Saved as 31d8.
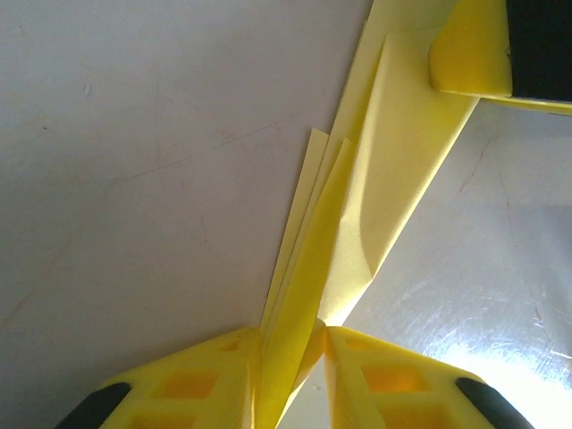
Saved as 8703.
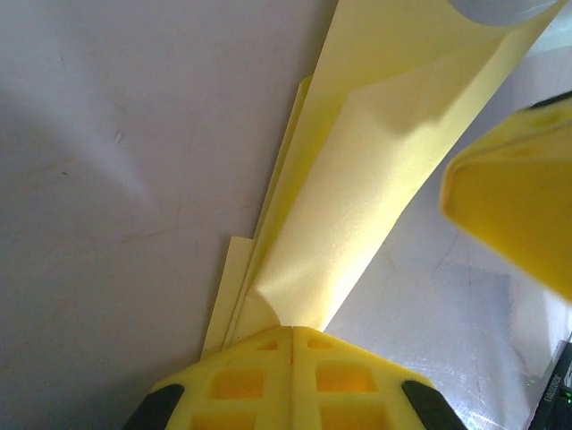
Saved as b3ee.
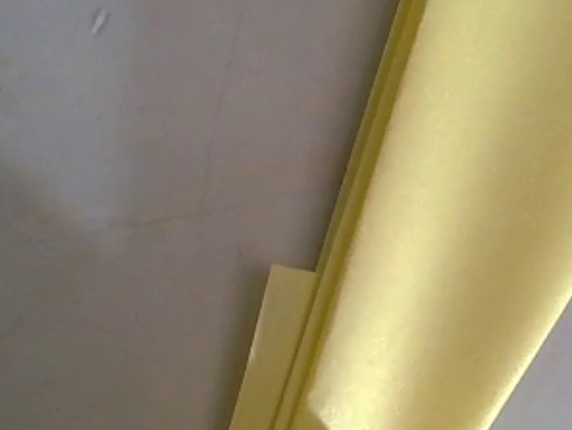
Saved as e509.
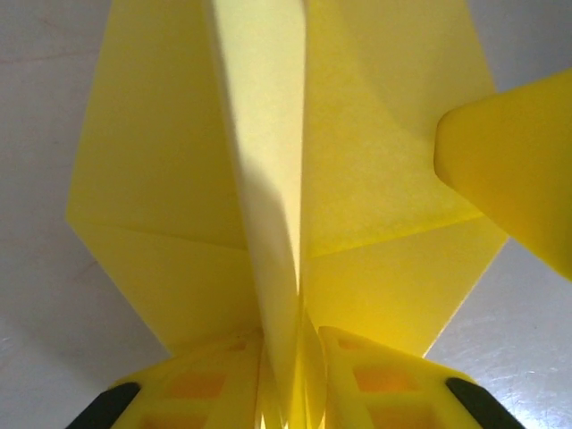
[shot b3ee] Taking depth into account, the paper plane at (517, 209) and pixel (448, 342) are 2.3 cm apart.
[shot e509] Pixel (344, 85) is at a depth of 9.8 cm.
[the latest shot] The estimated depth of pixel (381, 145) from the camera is 10.4 cm.
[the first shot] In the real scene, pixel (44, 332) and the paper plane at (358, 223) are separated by 8.6 cm, point to point.
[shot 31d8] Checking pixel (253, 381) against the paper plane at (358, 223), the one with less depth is pixel (253, 381).
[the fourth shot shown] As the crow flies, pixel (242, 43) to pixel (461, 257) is 9.7 cm.
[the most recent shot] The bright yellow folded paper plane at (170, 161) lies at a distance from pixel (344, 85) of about 5.2 cm.
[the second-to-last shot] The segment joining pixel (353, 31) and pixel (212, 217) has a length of 2.8 cm.
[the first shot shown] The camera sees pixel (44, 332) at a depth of 6.8 cm.
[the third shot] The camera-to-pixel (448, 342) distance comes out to 10.0 cm.
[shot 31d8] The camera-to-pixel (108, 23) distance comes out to 7.2 cm.
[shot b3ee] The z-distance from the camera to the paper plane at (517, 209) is 10.7 cm.
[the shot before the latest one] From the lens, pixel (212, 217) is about 8.1 cm away.
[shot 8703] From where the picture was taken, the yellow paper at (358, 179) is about 9.4 cm away.
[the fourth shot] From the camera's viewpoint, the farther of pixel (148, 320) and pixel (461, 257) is pixel (461, 257).
